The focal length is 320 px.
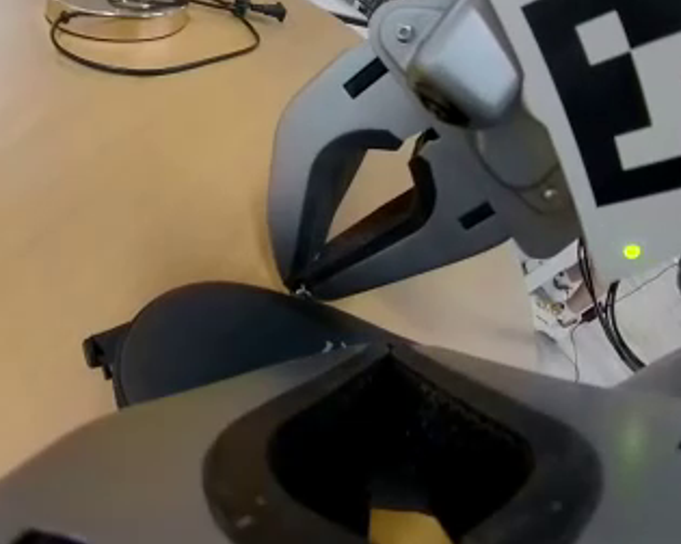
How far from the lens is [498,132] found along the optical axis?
97 millimetres

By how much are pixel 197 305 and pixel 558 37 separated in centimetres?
14.8

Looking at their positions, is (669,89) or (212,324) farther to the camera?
(212,324)

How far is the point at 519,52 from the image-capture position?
6.4 centimetres

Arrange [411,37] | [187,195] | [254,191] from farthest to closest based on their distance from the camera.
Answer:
[254,191], [187,195], [411,37]

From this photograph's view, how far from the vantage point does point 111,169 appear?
166 millimetres

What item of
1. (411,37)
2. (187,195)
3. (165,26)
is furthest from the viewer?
(165,26)

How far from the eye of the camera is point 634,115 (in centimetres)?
5.7

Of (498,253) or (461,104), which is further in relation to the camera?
(498,253)

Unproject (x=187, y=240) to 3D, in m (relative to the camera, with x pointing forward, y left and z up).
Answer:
(0.169, 0.082, 0.014)

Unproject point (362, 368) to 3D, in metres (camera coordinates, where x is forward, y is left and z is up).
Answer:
(0.080, -0.005, -0.023)

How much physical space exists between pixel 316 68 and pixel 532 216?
31.8 cm

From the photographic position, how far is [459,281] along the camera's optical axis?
0.24 m

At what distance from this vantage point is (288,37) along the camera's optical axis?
1.121 ft

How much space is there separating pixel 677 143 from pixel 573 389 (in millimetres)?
68

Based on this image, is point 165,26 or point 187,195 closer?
point 187,195

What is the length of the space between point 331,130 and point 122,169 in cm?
13.5

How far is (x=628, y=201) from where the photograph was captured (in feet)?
0.24

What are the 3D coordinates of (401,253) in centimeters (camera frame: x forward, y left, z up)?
(14.2, -2.6, 0.8)

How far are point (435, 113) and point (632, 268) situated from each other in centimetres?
8.3

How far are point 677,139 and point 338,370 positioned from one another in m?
0.10

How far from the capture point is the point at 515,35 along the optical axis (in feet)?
0.20

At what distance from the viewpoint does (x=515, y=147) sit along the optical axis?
0.10 metres
